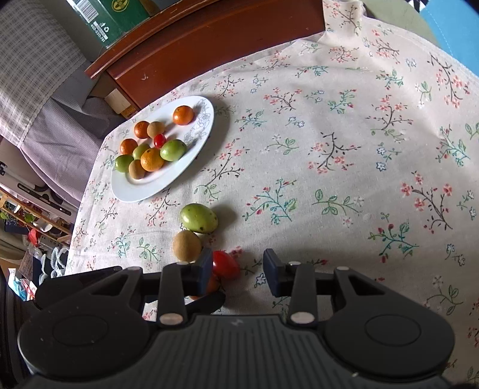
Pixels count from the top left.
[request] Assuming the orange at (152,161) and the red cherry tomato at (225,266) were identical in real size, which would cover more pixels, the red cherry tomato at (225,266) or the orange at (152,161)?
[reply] the red cherry tomato
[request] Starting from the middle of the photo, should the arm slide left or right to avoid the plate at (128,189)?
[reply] right
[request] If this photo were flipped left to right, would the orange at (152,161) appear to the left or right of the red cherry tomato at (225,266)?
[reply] right
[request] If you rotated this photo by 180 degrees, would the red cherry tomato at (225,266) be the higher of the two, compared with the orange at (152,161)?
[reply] yes
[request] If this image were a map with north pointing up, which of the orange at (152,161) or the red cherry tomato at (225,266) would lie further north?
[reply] the orange
